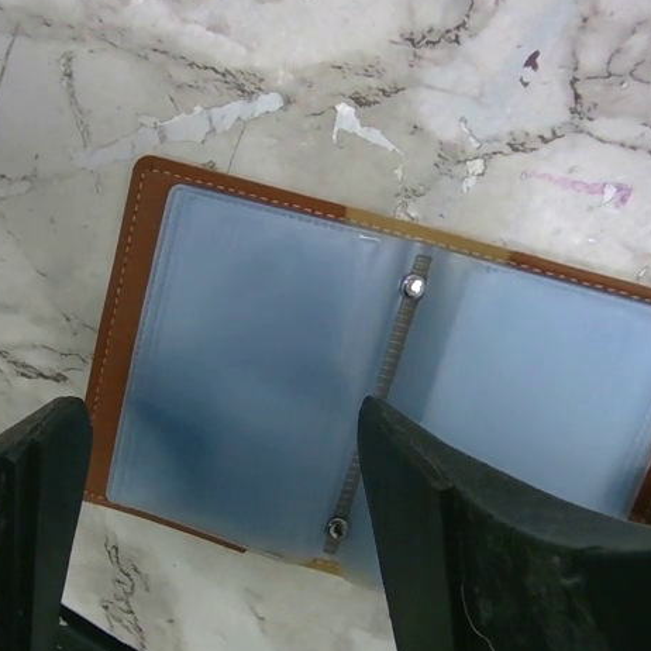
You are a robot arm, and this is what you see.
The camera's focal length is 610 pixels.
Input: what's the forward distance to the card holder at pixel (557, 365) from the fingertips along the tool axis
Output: 1.3cm
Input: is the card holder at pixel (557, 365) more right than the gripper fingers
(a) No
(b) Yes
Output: b
